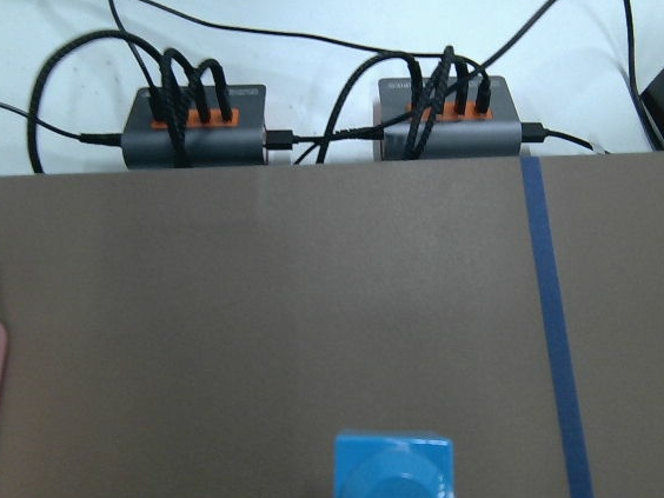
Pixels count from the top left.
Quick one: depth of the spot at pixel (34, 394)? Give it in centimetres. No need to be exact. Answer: 24
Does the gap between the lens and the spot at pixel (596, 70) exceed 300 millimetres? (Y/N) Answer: Y
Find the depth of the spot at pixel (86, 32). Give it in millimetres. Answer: 439
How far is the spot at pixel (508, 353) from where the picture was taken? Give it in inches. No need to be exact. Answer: 10
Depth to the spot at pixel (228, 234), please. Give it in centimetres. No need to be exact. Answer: 27
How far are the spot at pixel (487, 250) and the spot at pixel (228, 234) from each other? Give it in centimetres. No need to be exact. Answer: 13
